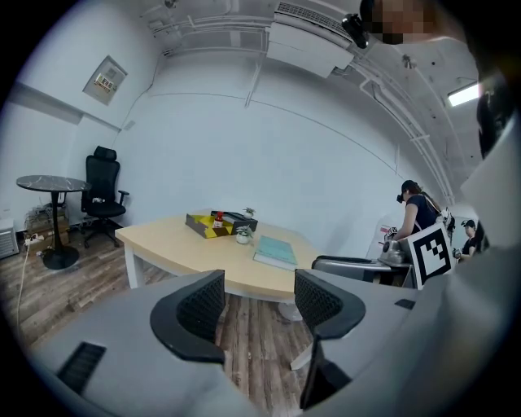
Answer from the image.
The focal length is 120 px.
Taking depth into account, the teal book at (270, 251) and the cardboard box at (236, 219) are 38.7 centimeters apart.
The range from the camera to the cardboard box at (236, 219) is 80.9 centimeters.
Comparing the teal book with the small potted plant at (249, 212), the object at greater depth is the small potted plant.
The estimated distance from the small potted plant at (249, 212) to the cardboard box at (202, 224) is 37.7 centimeters.
